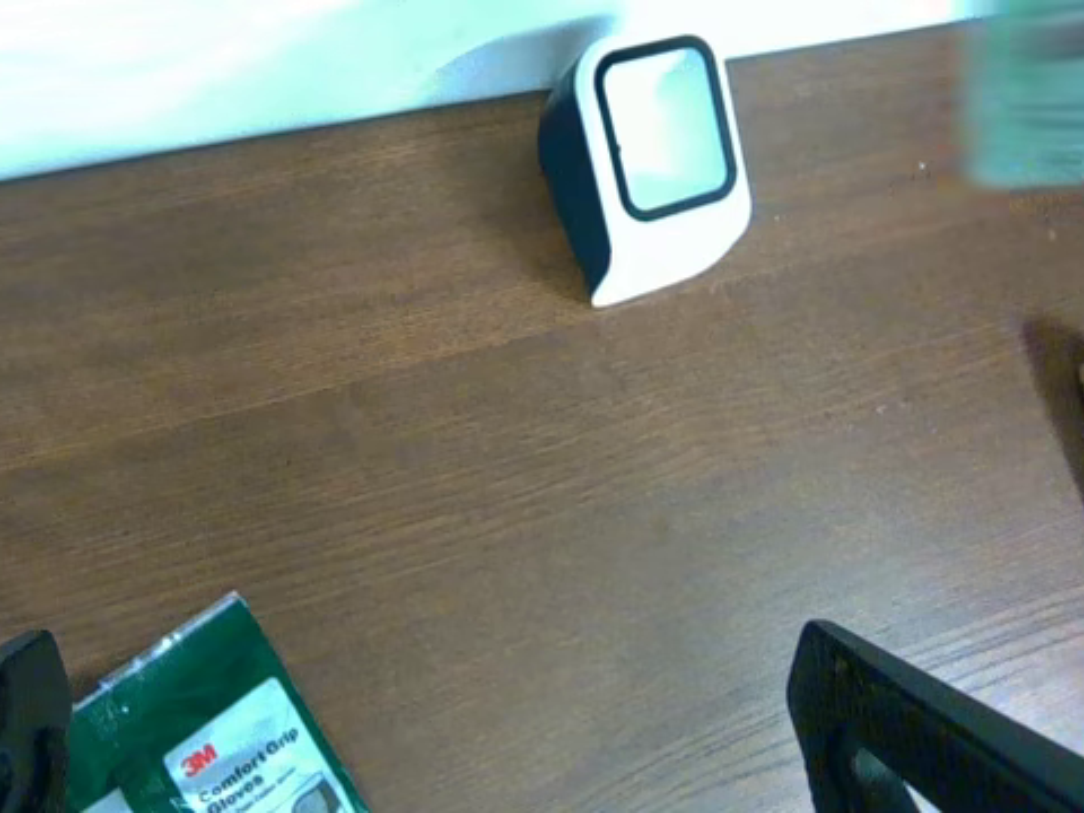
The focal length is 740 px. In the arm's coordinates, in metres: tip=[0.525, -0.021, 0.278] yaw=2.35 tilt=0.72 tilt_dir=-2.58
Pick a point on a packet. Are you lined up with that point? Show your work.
Packet: pixel (193, 737)
Spot straight below the gripper: (326, 606)
Gap right in the image ~ -0.060 m
Gap up in the image ~ -0.059 m
Image right, in the arm's axes = (cos(yaw), sin(yaw)) = (cos(2.35), sin(2.35)) = (-0.703, 0.711)
Image up, in the arm's axes = (-sin(yaw), cos(yaw)) = (-0.711, -0.703)
Move = gap right * image right + gap up * image up = -0.060 * (-0.703, 0.711) + (-0.059) * (-0.711, -0.703) = (0.084, -0.001) m
New position = tip + move = (0.525, -0.021) + (0.084, -0.001) = (0.609, -0.022) m
Distance to move = sqrt(0.084**2 + (-0.001)**2) = 0.084 m
Lined up (within 0.02 m)? 0.084 >= 0.02, so no
